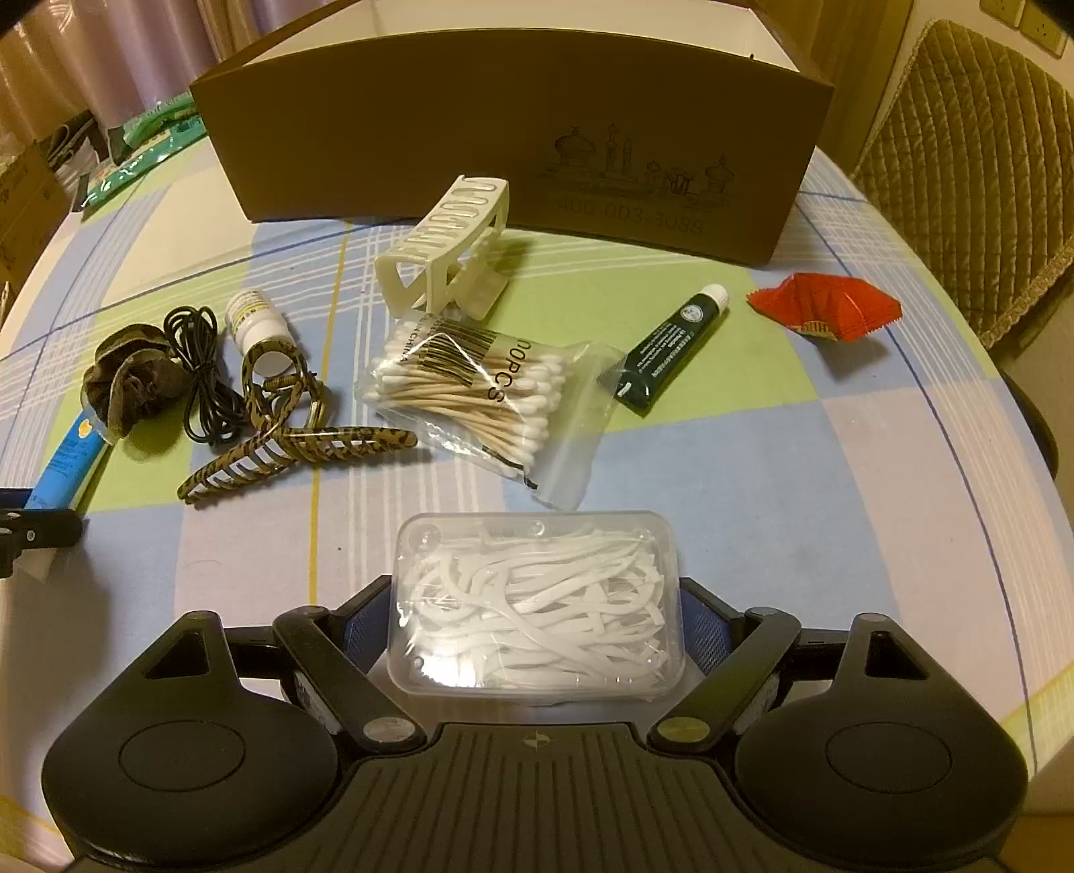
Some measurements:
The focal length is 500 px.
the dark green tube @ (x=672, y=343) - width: 0.8 inches
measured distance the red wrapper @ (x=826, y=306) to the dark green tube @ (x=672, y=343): 3.0 inches
